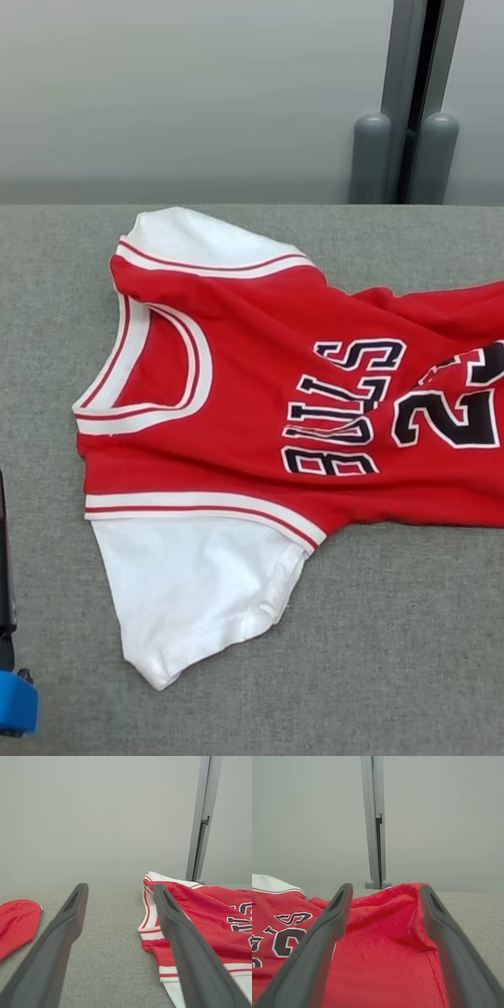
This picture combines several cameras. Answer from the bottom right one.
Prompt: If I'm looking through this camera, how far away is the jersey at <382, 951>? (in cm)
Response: 22.8 centimetres

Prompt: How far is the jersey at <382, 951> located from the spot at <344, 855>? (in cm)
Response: 50.4 centimetres

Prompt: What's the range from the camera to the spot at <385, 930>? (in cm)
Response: 25.0 centimetres

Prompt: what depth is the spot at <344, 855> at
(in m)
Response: 0.671 metres

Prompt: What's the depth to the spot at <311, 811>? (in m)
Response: 0.615 metres

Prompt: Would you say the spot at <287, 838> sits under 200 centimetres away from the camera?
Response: yes

